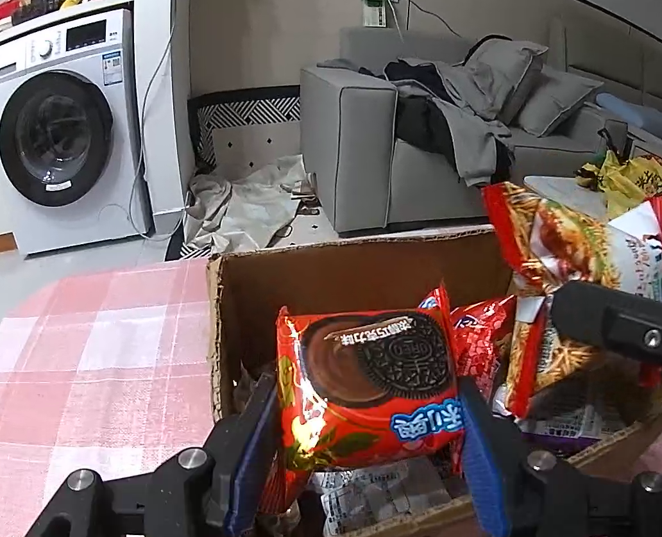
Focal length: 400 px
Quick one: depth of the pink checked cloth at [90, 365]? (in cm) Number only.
36.5

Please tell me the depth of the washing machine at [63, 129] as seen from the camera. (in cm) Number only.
161.6

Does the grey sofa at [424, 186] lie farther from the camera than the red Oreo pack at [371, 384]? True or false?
true

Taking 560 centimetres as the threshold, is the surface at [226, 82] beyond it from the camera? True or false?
false

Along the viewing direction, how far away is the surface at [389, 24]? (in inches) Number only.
96.0

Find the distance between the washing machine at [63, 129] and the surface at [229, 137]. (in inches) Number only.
46.7

